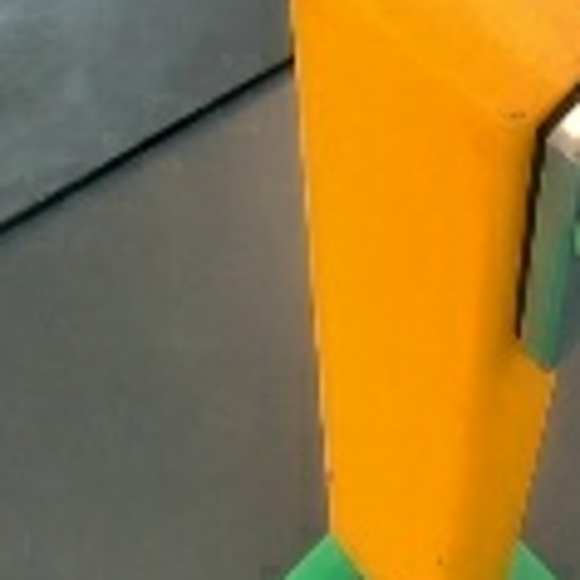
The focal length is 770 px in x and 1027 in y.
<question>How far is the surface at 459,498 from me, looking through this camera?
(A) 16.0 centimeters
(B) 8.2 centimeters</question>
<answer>A</answer>
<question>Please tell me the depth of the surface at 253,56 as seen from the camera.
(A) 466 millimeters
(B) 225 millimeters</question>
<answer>A</answer>
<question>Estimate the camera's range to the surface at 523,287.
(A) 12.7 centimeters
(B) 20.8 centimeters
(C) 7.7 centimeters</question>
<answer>A</answer>
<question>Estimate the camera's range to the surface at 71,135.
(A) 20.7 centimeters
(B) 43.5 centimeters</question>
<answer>B</answer>
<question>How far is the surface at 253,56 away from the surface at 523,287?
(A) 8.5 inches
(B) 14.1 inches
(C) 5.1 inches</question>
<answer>B</answer>
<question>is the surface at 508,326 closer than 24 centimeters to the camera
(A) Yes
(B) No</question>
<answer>A</answer>
